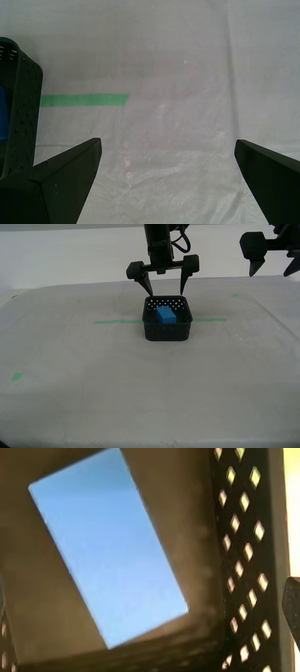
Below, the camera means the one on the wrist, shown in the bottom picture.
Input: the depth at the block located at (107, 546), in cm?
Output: around 15.8 centimeters
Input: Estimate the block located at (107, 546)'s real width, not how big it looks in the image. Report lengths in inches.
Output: around 1.5 inches
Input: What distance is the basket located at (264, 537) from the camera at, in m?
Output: around 0.162 meters
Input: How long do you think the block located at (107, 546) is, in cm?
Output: around 7.9 centimeters
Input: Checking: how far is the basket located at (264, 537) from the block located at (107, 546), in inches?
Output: around 2.7 inches
